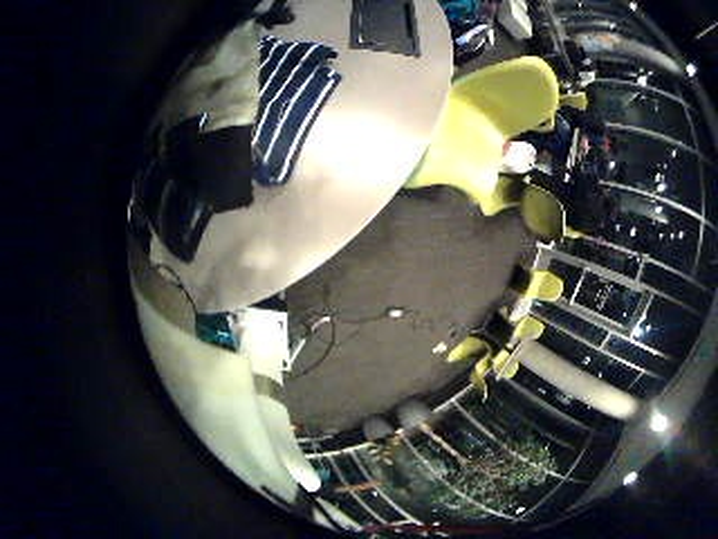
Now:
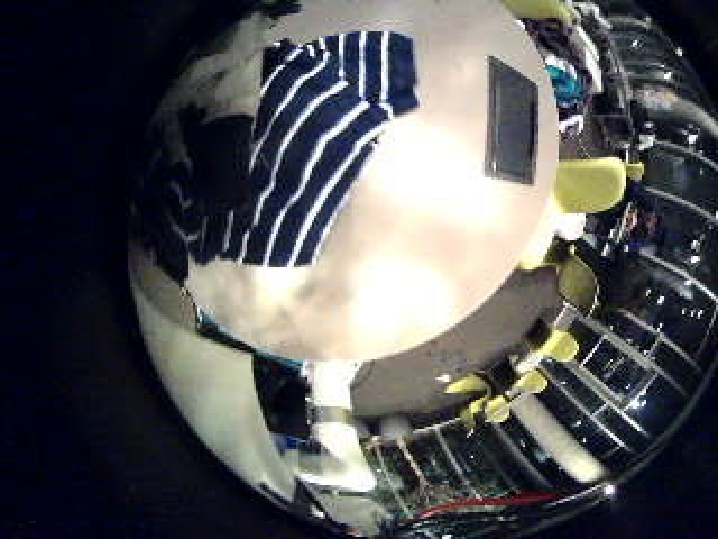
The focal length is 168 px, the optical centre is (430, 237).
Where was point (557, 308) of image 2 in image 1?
[532, 251]
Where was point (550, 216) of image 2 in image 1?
[490, 141]
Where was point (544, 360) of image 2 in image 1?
[533, 305]
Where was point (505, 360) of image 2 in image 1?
[496, 314]
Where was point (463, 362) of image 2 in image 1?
[453, 326]
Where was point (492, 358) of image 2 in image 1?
[481, 314]
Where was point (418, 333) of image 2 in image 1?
[315, 245]
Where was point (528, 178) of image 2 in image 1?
[411, 52]
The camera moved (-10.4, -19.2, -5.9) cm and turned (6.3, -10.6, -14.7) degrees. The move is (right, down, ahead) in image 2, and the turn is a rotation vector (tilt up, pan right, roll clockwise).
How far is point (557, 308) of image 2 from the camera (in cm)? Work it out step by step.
In image 1: (532, 251)
Lens distortion: too large to triangulate
Depth ~ 251.8 cm
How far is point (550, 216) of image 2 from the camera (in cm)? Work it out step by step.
In image 1: (490, 141)
Lens distortion: too large to triangulate
Depth ~ 80.6 cm
